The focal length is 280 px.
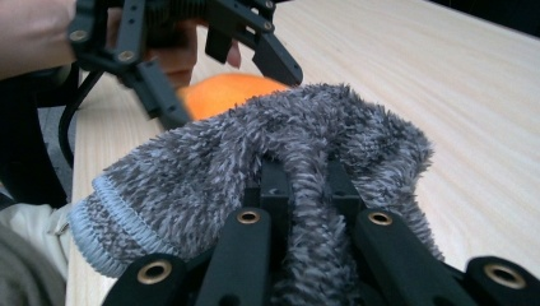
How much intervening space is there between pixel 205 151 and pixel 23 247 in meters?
0.305

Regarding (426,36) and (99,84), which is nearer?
(99,84)

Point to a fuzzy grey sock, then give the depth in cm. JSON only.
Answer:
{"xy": [255, 158], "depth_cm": 8.9}

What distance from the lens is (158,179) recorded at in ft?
0.273

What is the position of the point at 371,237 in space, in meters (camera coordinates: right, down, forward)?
(0.023, 0.019, 0.062)

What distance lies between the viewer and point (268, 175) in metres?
0.081

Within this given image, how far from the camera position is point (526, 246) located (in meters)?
0.183

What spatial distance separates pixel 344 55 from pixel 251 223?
36.7 cm

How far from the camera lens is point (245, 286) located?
0.160 ft

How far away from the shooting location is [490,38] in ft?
1.307

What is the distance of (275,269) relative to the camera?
69mm

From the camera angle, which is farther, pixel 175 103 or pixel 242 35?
pixel 242 35

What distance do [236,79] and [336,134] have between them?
68 mm

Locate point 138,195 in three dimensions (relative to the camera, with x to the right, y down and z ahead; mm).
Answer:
(-38, 12, 80)

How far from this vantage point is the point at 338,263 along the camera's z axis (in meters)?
0.067

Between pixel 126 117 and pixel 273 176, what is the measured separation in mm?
277

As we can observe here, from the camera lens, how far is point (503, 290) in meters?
0.050

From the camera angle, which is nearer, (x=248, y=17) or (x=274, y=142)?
(x=274, y=142)
